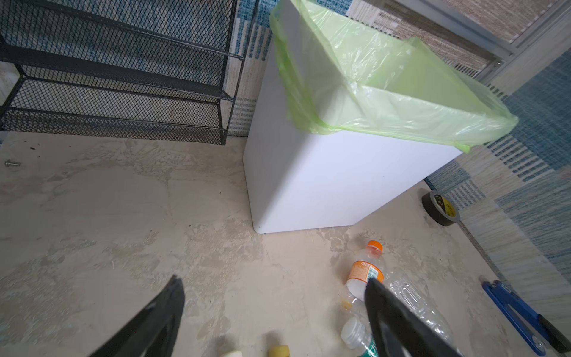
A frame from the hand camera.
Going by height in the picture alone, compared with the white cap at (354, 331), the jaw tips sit higher.
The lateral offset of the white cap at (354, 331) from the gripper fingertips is 13.0cm right.
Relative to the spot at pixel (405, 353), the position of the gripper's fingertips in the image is higher.
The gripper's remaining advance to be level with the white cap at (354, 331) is 11.6cm.
